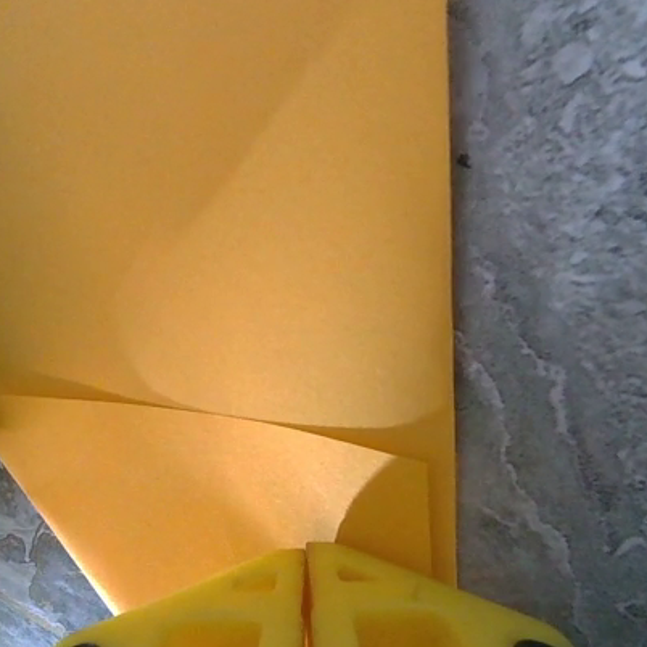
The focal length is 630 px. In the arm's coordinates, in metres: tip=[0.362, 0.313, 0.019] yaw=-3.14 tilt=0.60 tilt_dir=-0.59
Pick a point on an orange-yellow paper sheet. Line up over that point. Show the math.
Orange-yellow paper sheet: at (201, 137)
Going straight down, the gripper lands at: (315, 572)
Gap right in the image ~ -0.015 m
Gap up in the image ~ 0.065 m
Image right, in the arm's axes = (cos(yaw), sin(yaw)) = (cos(-3.14), sin(-3.14)) = (-1.000, -0.002)
Image up, in the arm's axes = (-sin(yaw), cos(yaw)) = (0.002, -1.000)
Move = gap right * image right + gap up * image up = -0.015 * (-1.000, -0.002) + 0.065 * (0.002, -1.000) = (0.015, -0.065) m
Target = tip + move = (0.362, 0.313) + (0.015, -0.065) = (0.377, 0.248) m
Length of the move = sqrt(0.015**2 + (-0.065)**2) = 0.067 m
Lined up before moving (within 0.02 m)? 0.067 >= 0.02, so no
